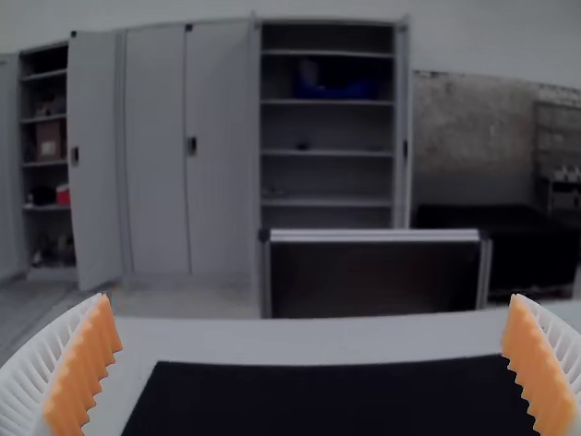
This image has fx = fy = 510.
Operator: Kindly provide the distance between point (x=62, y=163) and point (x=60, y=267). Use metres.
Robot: 0.87m
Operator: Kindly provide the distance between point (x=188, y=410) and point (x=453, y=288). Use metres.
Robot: 1.21m
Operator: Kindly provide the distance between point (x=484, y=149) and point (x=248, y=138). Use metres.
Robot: 1.99m
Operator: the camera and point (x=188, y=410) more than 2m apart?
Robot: No
